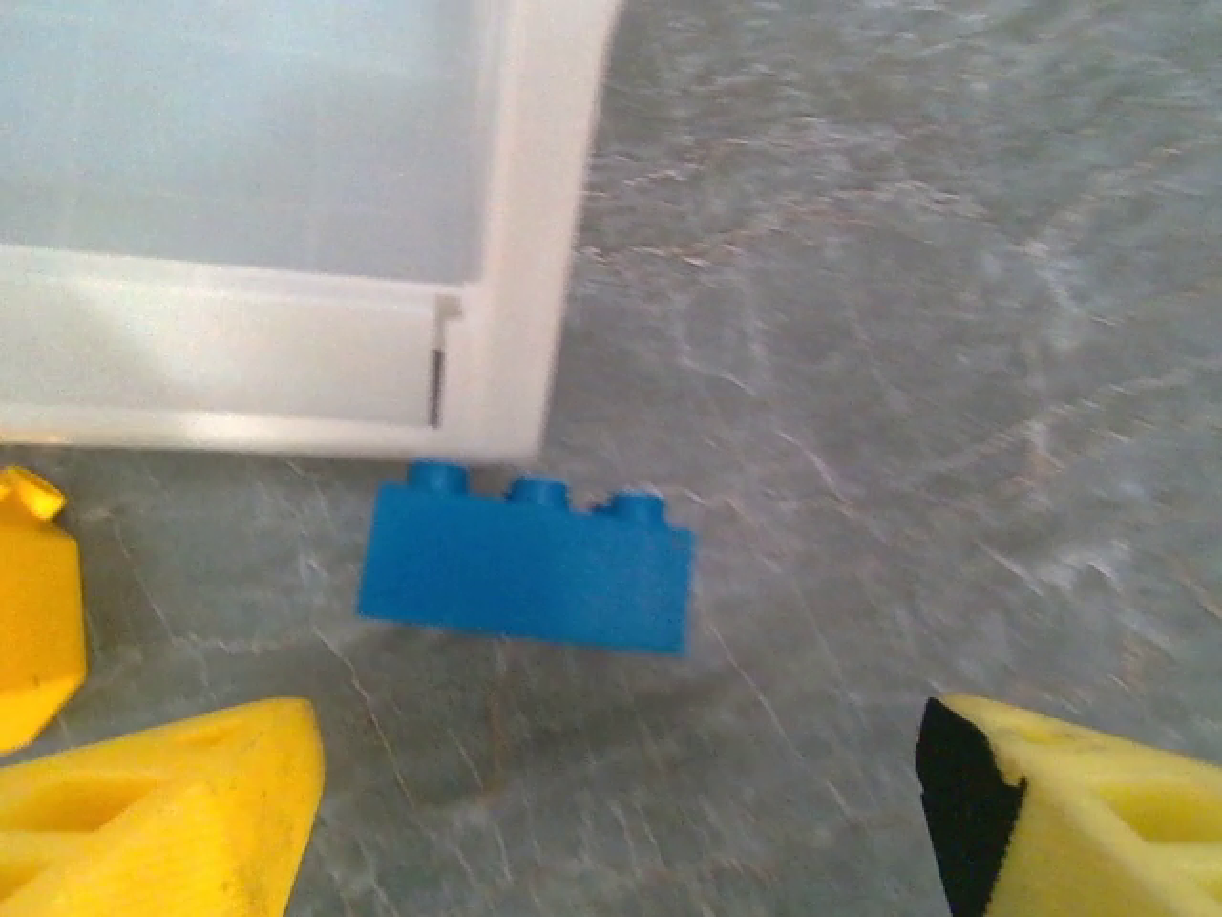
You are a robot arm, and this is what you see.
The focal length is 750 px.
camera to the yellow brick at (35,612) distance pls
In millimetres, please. 111 millimetres
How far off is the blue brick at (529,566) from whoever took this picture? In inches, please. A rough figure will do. 4 inches
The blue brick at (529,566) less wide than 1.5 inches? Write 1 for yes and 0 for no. 1
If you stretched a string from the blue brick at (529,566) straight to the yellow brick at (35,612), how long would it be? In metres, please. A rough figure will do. 0.07 metres
